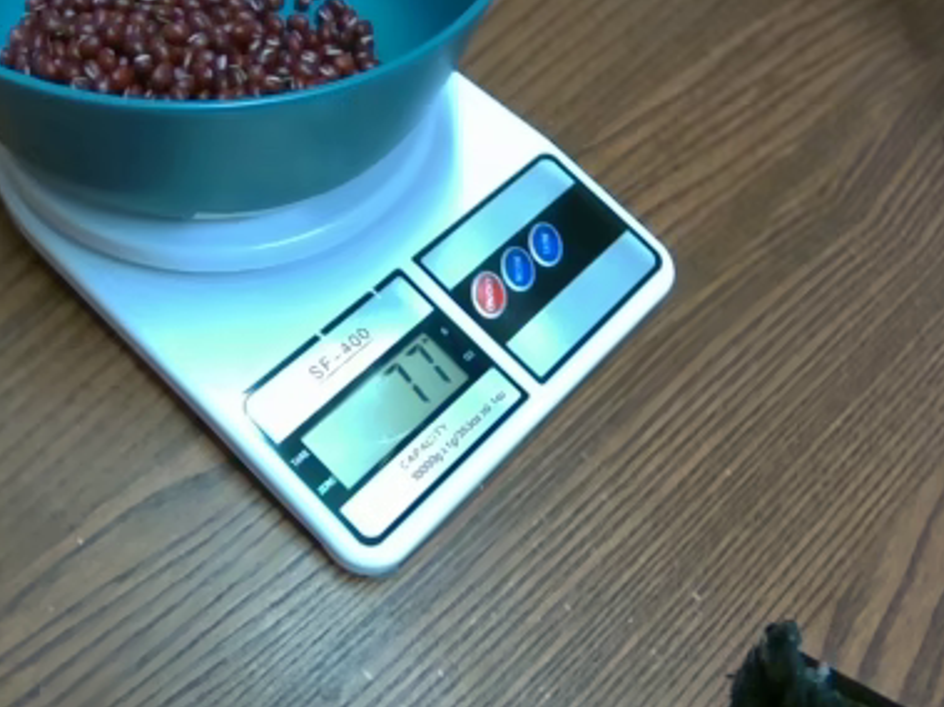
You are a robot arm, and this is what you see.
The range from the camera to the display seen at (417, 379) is 235 mm.
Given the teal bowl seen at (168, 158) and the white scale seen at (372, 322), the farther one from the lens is the white scale.
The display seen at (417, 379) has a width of 20 mm.
